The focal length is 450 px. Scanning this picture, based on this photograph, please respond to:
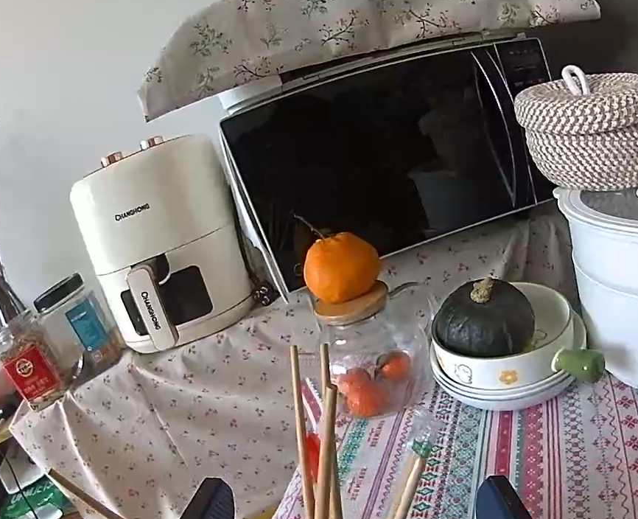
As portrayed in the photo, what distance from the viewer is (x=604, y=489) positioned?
0.273 meters

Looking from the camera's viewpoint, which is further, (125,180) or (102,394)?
(102,394)

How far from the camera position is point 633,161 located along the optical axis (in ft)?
1.157

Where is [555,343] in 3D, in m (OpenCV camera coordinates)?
(0.214, 0.068, 0.367)

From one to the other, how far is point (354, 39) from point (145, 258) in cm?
38.8

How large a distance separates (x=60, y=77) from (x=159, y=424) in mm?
695

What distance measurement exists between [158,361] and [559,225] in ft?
2.111

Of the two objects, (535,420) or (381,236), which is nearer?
(535,420)

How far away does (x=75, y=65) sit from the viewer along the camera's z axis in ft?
2.469

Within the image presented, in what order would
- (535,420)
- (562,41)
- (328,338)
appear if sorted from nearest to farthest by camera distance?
(535,420) < (328,338) < (562,41)

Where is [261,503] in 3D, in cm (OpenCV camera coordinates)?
(-9.3, 36.3, 61.4)

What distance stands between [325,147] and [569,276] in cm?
43.5

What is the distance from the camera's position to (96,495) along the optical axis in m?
0.628

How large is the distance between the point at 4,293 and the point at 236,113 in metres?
0.635

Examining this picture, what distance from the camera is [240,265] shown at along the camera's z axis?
2.190ft

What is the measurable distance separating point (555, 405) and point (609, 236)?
177 millimetres

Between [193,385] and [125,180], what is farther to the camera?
[193,385]

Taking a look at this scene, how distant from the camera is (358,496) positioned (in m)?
0.370

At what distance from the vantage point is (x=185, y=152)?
61.0cm

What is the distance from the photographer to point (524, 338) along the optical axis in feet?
1.299

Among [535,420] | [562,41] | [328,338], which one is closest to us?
[535,420]

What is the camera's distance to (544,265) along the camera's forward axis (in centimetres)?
64.8

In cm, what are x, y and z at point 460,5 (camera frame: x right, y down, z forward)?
(16.3, -33.1, 49.0)
